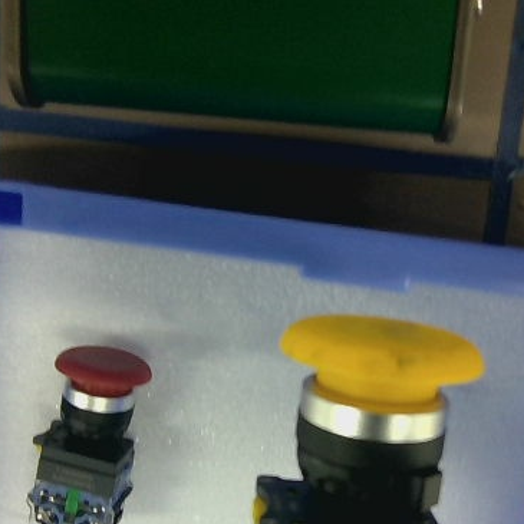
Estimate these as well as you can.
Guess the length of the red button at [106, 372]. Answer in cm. My estimate is 3.5cm.
